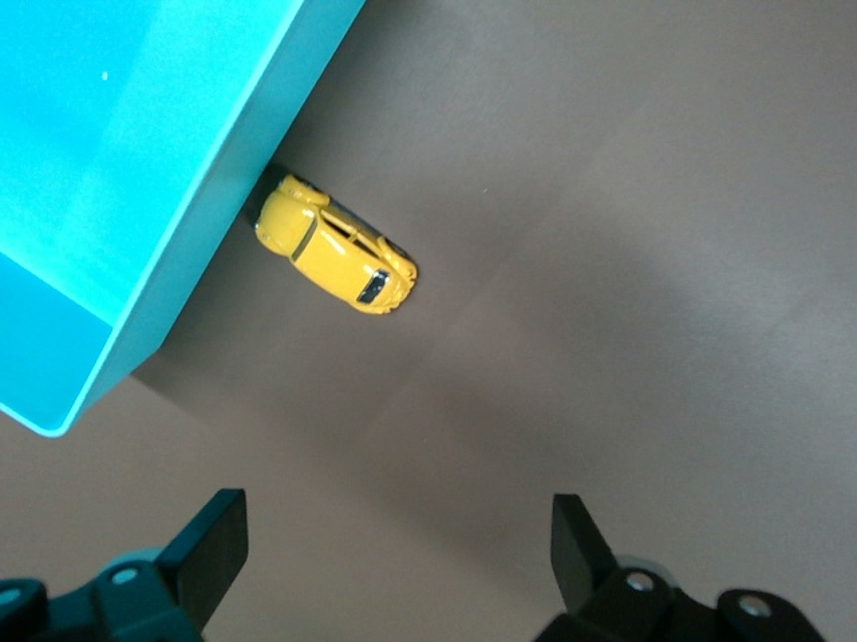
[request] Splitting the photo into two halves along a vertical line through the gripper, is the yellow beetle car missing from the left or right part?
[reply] Right.
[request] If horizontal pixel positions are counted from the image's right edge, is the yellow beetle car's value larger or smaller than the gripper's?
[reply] Larger.
